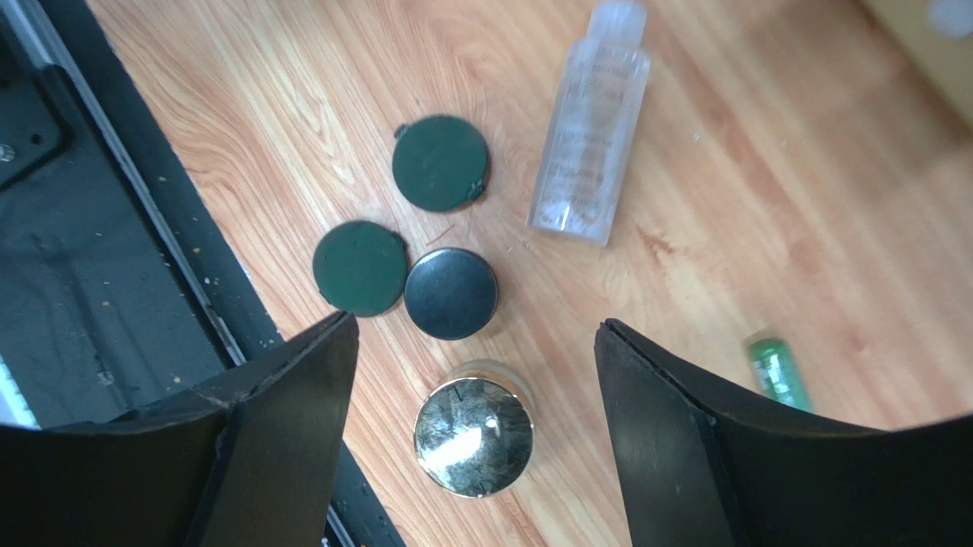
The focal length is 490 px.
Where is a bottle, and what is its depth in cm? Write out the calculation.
Pixel: (606, 69)
Edge pixels: (555, 107), (635, 127)
Apparent size = √((635 − 555)² + (127 − 107)²) = 82 px
True size ≈ 3.9 cm
Distance = focal length × true size / apparent size = 490 × 3.9 / 82 = 23.3 cm
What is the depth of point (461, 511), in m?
0.268
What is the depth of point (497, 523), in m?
0.266
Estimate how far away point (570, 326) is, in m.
0.263
